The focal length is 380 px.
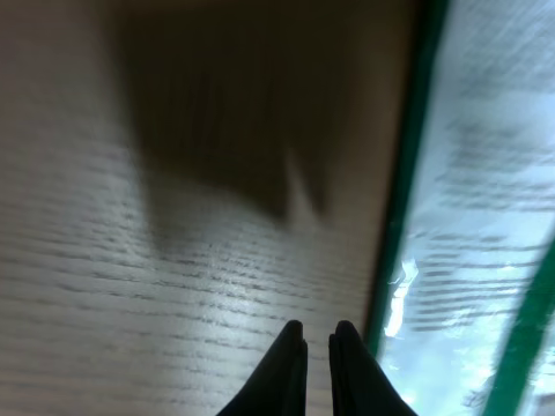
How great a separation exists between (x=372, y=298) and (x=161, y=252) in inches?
2.93

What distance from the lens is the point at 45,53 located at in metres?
0.096

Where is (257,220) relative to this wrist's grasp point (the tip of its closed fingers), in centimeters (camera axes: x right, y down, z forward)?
(-1.5, -3.0, 2.4)

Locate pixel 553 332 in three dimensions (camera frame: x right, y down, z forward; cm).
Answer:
(10.6, 4.8, 13.3)

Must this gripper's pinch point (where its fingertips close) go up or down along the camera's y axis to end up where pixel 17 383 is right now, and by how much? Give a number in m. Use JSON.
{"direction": "down", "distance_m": 0.024}

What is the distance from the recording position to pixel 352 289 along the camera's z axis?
0.133 meters

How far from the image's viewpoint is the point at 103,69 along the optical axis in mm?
99

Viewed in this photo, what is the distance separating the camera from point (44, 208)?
11.0 cm

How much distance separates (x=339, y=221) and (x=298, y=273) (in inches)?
0.90

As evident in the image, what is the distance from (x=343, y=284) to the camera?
0.433 feet

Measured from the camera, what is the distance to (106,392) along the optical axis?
0.451 feet

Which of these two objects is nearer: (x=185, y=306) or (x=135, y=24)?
(x=135, y=24)

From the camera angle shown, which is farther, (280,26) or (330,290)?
(330,290)

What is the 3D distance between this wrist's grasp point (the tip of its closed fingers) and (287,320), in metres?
0.041

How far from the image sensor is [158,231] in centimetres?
11.7

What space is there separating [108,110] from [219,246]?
49mm

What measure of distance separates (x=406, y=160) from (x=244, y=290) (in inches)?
2.68

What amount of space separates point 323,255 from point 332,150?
3.6 cm

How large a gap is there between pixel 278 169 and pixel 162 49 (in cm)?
4.4

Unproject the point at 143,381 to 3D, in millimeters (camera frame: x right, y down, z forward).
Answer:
(-47, 62, 138)

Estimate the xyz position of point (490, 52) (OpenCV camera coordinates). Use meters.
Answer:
(0.059, -0.043, 0.097)

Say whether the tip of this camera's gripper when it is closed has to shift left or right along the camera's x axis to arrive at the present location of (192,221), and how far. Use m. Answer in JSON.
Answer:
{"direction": "left", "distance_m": 0.034}

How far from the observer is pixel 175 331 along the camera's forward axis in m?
0.131

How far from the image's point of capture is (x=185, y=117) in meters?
0.105
